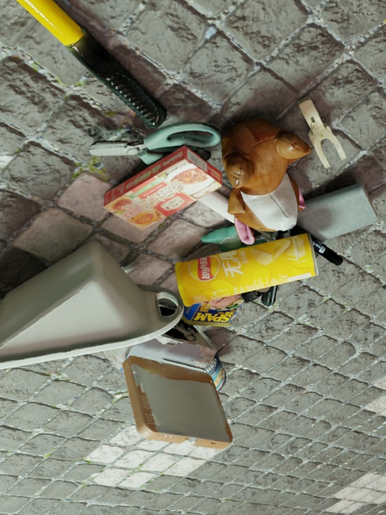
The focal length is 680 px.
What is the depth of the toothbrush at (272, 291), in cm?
113.7
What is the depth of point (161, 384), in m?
0.999
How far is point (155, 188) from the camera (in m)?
0.898
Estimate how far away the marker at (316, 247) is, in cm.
110.4
